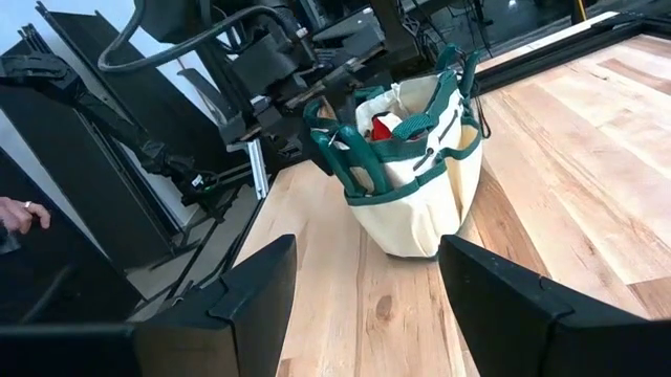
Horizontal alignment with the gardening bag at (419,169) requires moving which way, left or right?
right
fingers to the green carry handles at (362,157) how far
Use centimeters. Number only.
19.6
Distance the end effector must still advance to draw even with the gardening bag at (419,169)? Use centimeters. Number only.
19.5
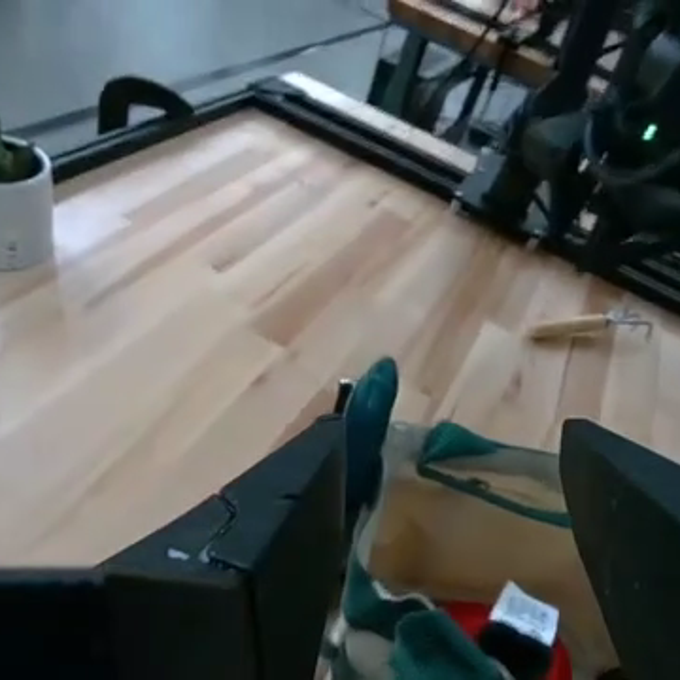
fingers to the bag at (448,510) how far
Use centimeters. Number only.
21.3
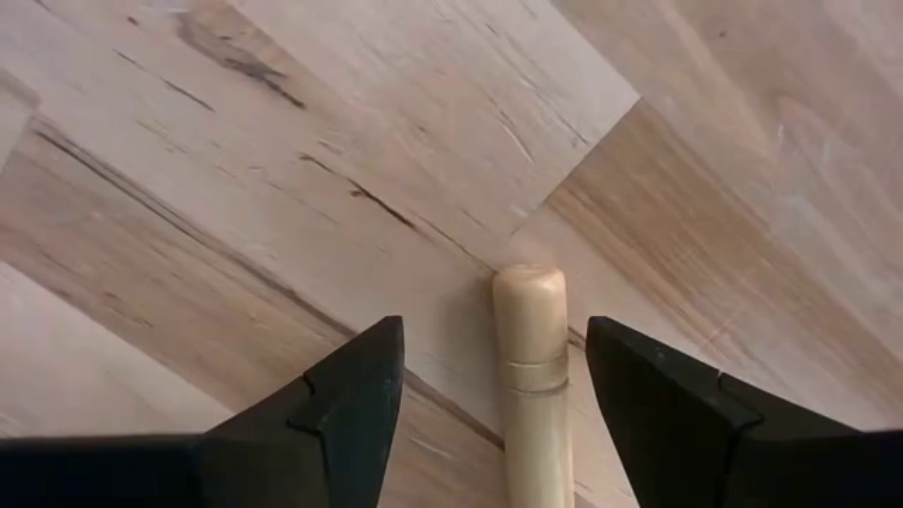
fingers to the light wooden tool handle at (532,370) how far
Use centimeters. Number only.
1.1
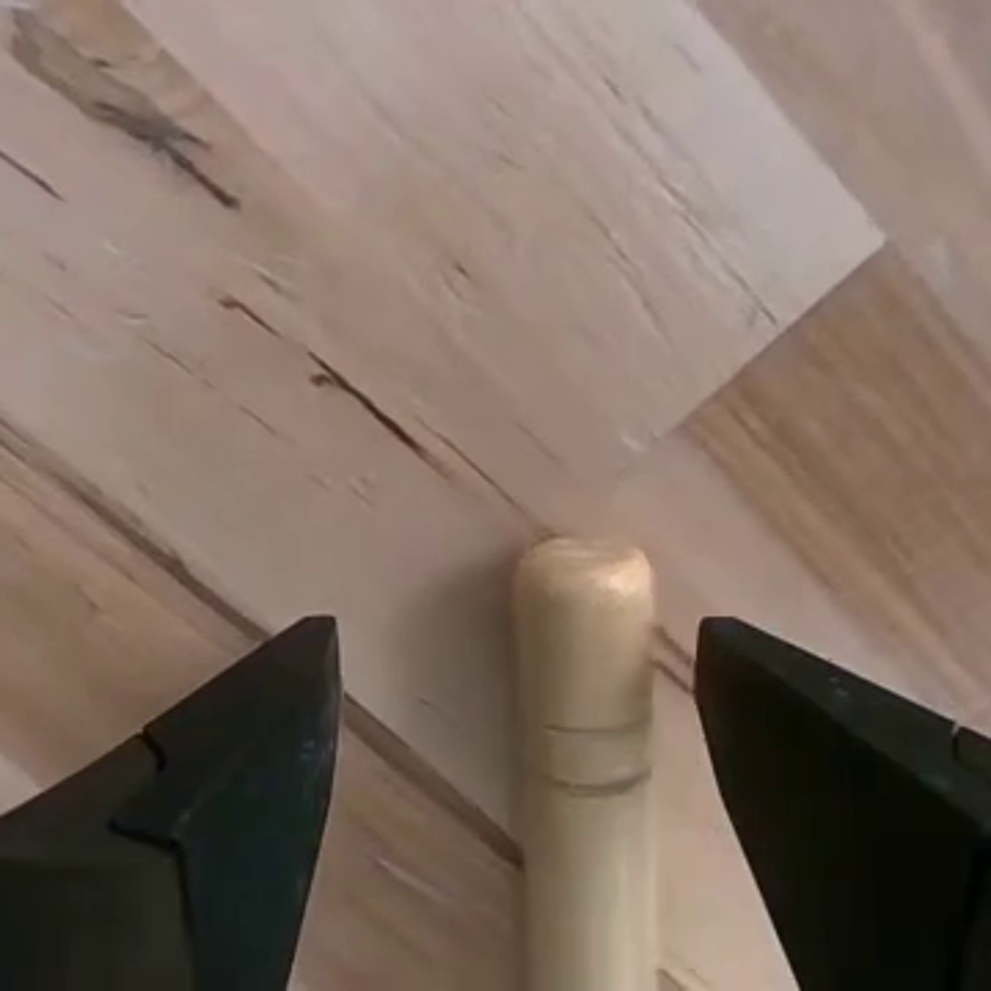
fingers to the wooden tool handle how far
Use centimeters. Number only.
1.0
